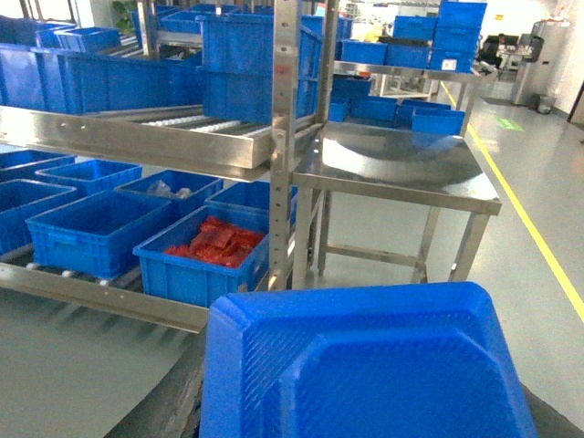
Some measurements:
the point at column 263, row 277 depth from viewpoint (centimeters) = 129.0
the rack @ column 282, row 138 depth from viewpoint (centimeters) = 93.2
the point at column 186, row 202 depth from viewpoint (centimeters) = 163.3
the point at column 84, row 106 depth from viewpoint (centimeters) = 98.6
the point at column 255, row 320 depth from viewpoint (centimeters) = 7.5
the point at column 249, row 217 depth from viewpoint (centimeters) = 151.1
